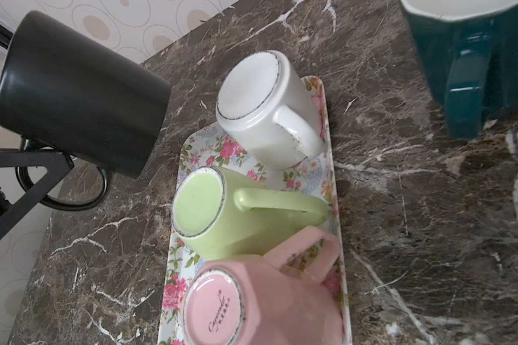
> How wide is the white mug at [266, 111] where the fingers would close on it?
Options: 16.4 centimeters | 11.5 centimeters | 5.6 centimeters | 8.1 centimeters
8.1 centimeters
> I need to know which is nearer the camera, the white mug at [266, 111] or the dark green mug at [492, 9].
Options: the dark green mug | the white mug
the dark green mug
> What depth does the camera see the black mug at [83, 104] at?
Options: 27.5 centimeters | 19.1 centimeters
19.1 centimeters
